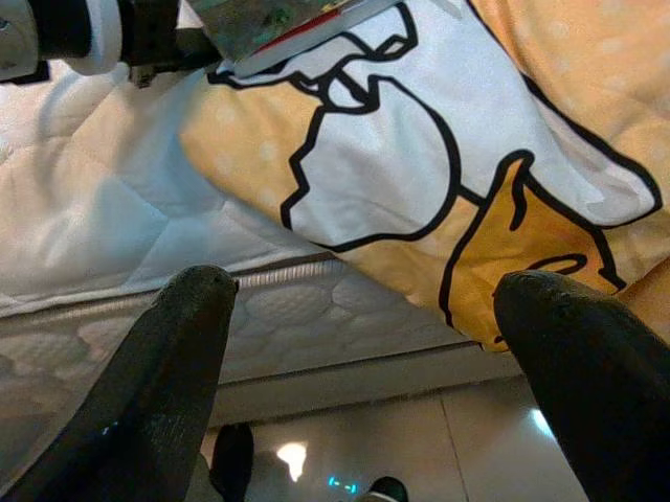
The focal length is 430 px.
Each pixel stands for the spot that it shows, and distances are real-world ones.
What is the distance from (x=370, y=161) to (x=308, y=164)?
0.04m

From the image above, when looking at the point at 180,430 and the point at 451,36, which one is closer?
the point at 180,430

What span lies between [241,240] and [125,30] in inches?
5.19

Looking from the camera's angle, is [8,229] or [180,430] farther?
[8,229]

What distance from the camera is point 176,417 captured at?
6.7 cm

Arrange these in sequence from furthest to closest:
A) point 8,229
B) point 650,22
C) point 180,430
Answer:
point 8,229 > point 650,22 > point 180,430

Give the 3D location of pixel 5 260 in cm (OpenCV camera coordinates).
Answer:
(-21.2, 0.7, 27.1)

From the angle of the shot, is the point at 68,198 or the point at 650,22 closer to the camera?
the point at 650,22

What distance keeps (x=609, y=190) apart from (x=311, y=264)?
187 mm

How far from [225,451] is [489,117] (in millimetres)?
631

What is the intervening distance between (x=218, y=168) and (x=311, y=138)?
2.28 inches

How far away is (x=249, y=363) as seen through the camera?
42.8 cm

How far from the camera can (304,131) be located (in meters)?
0.24

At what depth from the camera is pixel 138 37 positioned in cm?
20.5

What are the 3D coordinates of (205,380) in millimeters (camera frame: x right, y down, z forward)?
(-24, 24, 78)

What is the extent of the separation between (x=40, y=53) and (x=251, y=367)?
1.099 feet

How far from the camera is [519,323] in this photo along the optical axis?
92mm

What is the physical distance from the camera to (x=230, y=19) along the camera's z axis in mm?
227

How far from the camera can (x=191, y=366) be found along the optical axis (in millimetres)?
72

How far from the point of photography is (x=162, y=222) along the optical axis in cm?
27.2

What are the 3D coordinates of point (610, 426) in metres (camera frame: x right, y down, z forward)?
(0.043, 0.028, 0.066)

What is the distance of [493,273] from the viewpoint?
0.26m

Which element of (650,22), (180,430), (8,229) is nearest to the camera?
(180,430)
